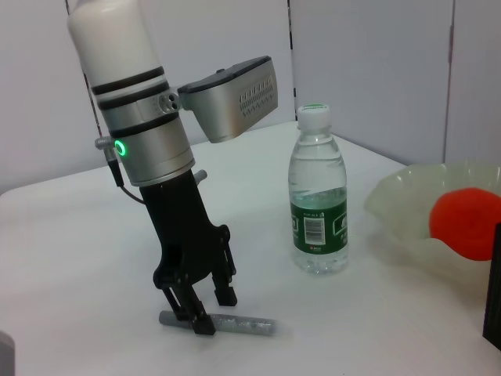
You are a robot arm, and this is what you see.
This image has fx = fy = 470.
the bottle at (x=317, y=205) to the pale fruit plate at (x=399, y=205) dist - 149 mm.
the pale fruit plate or the orange nearer camera - The orange.
the bottle real-world length - 180 mm.
Euclidean the orange at (x=470, y=222)–the grey glitter glue at (x=248, y=324) - 246 mm.
the bottle span across - 58 mm.
